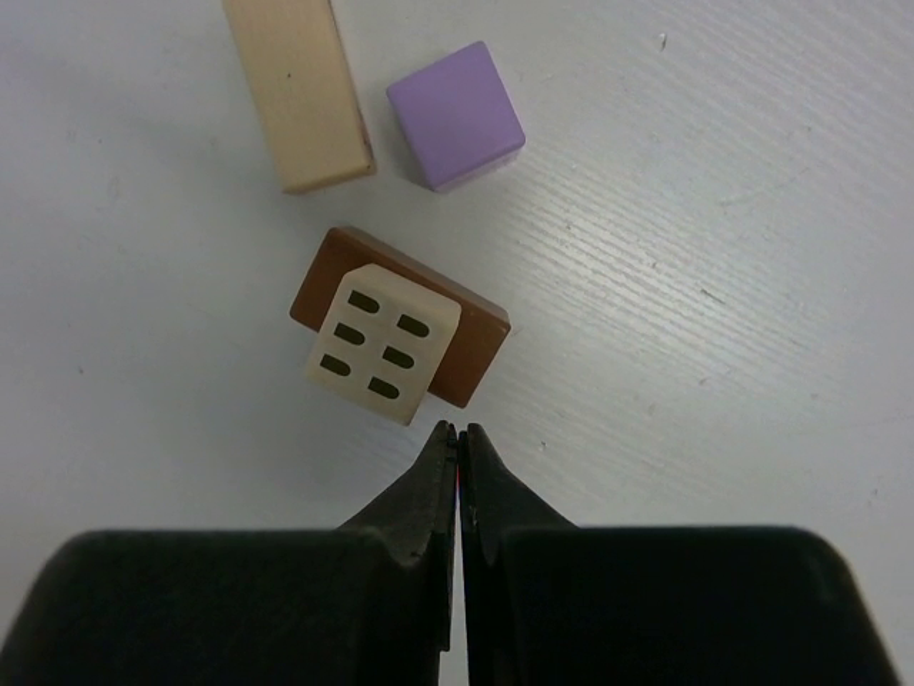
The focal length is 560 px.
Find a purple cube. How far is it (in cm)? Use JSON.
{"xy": [454, 113], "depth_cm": 15.1}
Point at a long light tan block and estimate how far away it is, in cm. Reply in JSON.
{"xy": [287, 39], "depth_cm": 16.3}
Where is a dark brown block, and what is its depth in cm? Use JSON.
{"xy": [347, 249], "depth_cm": 16.0}
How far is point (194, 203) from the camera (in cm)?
18.7
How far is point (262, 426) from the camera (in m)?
0.202
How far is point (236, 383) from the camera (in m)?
0.199
